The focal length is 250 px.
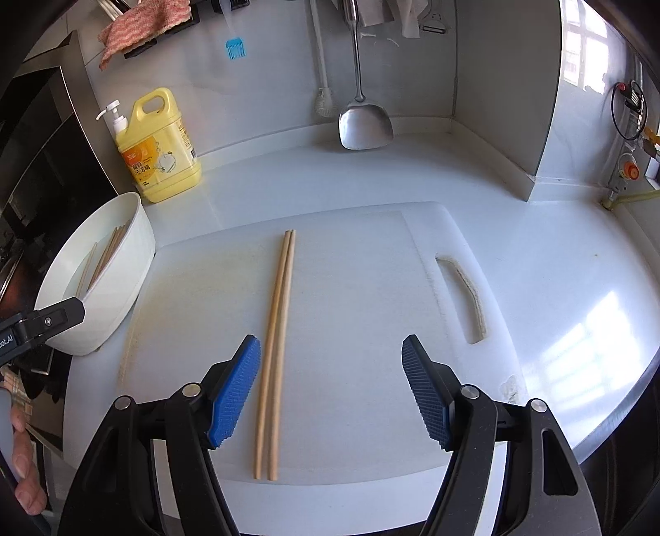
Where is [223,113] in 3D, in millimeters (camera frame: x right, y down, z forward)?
(-211, -329, 383)

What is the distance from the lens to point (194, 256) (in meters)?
0.280

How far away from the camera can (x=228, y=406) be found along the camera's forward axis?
7.3 cm

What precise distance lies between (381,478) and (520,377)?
137 millimetres

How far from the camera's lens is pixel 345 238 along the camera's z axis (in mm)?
264

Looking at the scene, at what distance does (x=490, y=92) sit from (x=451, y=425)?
0.508 metres

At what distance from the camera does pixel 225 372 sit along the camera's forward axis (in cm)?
8.2

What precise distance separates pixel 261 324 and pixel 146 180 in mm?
408

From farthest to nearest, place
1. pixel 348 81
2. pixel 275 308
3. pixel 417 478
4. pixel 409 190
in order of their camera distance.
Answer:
pixel 348 81
pixel 409 190
pixel 275 308
pixel 417 478

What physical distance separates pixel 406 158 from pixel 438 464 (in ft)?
1.381

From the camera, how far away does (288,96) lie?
0.383 metres

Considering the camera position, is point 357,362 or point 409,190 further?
point 409,190

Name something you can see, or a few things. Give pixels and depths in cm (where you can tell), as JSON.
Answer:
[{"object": "basin", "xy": [111, 297]}, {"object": "metal spatula", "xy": [363, 120], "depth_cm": 36.7}, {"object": "white brush", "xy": [324, 95], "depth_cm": 37.7}, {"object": "white cutting board", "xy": [351, 330], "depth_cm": 20.1}, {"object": "cloth", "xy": [140, 29]}]

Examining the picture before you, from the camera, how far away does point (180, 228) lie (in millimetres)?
339

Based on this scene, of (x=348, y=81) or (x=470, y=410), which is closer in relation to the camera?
(x=470, y=410)

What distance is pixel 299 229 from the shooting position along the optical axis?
27.9 cm

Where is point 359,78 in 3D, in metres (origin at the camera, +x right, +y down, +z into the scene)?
(0.045, -0.337, 0.320)

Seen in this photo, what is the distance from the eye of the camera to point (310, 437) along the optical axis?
0.153 metres
